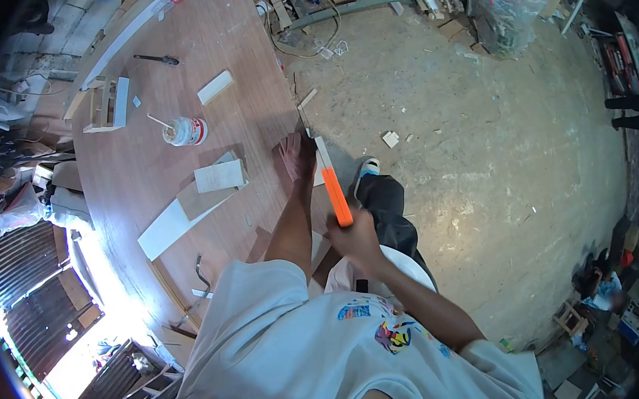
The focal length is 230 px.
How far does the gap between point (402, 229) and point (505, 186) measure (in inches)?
54.37

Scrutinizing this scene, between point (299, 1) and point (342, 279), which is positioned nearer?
point (342, 279)

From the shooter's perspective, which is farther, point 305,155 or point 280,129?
point 280,129

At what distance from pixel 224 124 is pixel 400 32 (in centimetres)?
123.1

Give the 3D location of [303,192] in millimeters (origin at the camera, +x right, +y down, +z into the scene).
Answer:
(-35, -15, 506)

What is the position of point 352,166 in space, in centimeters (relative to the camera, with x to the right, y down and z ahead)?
(19.3, -19.5, 135.2)

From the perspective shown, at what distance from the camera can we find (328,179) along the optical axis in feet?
1.313

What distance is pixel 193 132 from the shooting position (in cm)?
55.2

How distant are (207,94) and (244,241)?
458 mm

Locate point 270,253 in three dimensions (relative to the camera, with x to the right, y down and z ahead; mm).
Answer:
(-74, 81, 339)

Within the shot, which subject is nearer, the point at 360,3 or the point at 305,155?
the point at 305,155

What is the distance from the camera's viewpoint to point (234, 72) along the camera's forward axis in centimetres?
57.4

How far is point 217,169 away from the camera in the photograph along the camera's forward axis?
23.25 inches

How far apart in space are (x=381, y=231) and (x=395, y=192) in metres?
0.294

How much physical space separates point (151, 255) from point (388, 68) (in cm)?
155.8

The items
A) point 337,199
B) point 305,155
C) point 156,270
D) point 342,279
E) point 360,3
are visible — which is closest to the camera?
point 337,199

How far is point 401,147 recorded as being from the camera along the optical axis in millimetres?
1311

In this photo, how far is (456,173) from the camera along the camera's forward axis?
129.0cm

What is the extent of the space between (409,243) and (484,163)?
121.2cm

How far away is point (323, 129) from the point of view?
130.3 cm

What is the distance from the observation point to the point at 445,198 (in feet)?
4.390

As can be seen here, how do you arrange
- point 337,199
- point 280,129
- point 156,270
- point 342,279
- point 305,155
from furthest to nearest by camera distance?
point 156,270 → point 280,129 → point 305,155 → point 342,279 → point 337,199

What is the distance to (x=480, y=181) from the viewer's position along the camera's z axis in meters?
1.298
